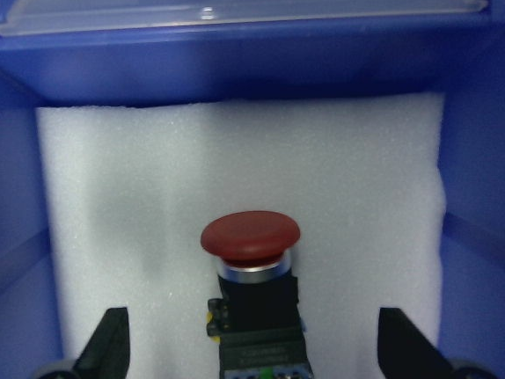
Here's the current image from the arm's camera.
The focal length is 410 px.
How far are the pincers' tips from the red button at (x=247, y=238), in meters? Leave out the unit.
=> 0.035
